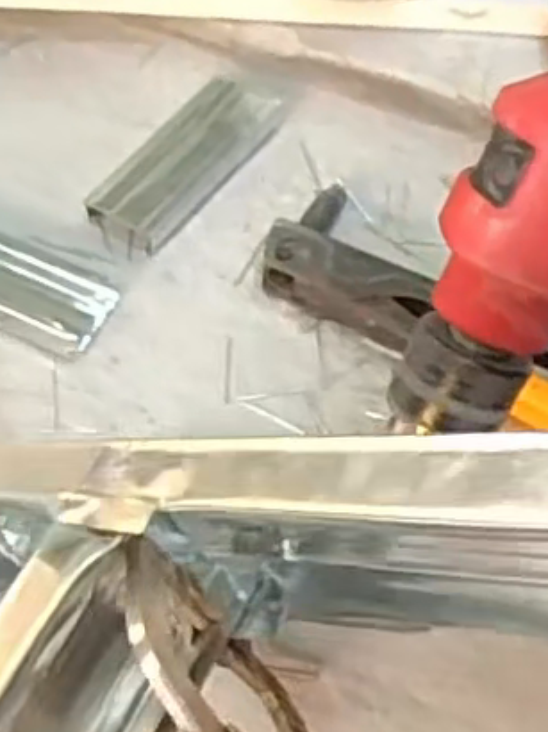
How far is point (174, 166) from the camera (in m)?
0.643
